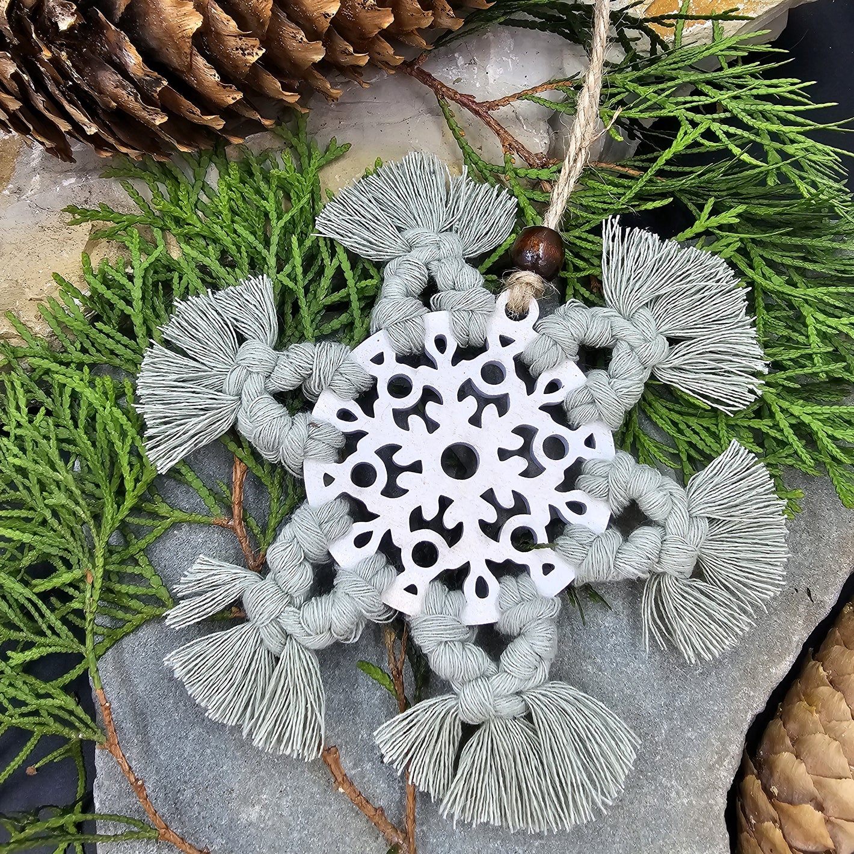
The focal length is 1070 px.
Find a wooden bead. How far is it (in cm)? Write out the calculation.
Position in the image: (538, 251)
Edge pixels: (516, 237), (562, 266)
Size in pixels = √((562 - 516)² + (266 - 237)²) = 54 px
Physical size ≈ 1.0 cm
Distance = focal length × physical size / size in pixels = 1070 × 1.0 / 54 = 19.8 cm
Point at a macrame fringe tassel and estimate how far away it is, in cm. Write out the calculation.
Position in the image: (516, 759)
Edge pixels: (382, 754), (631, 762)
Size in pixels = √((631 - 382)² + (762 - 754)²) = 249 px
Physical size ≈ 4.4 cm
Distance = focal length × physical size / size in pixels = 1070 × 4.4 / 249 = 18.9 cm
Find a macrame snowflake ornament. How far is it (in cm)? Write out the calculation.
Position in the image: (465, 493)
Edge pixels: (435, 160), (486, 821)
Size in pixels = √((486 - 435)² + (821 - 160)²) = 663 px
Physical size ≈ 12.3 cm
Distance = focal length × physical size / size in pixels = 1070 × 12.3 / 663 = 19.9 cm
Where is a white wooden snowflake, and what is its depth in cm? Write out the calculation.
Position in the image: (459, 463)
Edge pixels: (435, 313), (487, 622)
Size in pixels = √((487 - 435)² + (622 - 313)²) = 313 px
Physical size ≈ 5.9 cm
Distance = focal length × physical size / size in pixels = 1070 × 5.9 / 313 = 20.2 cm
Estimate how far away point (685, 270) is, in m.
0.209
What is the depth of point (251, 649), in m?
0.190
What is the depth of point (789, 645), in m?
0.210
